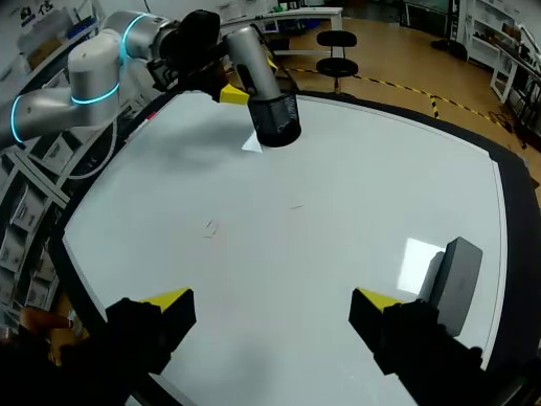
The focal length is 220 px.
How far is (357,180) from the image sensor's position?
0.30 meters

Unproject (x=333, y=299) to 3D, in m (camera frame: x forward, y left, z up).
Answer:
(0.224, -0.071, -0.108)

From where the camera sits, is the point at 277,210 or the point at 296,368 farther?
the point at 277,210

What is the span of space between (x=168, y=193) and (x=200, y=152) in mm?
103

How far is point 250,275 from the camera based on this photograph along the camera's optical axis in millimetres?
260

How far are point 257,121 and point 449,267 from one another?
1.125 ft

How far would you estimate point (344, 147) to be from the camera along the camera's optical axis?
1.130ft

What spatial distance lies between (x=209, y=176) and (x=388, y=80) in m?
2.34

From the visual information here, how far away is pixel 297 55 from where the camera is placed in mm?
2487

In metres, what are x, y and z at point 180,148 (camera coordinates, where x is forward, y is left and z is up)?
(0.434, 0.192, 0.119)

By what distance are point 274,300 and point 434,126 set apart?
0.44m

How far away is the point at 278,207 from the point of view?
306 mm

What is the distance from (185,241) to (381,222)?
0.28 m

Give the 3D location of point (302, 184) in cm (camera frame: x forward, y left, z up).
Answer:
(31.8, -4.7, 2.7)

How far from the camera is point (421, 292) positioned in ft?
0.66

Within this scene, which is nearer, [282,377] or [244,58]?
[282,377]

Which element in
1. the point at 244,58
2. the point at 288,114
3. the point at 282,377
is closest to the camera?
the point at 282,377

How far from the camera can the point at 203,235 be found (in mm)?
305

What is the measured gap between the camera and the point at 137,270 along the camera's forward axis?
0.956ft

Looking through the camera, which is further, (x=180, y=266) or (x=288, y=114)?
(x=288, y=114)

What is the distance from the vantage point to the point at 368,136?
34.8 cm

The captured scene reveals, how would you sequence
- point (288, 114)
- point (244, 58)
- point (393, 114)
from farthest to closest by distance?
point (393, 114) > point (288, 114) > point (244, 58)

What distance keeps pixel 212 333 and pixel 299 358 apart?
10.7 centimetres
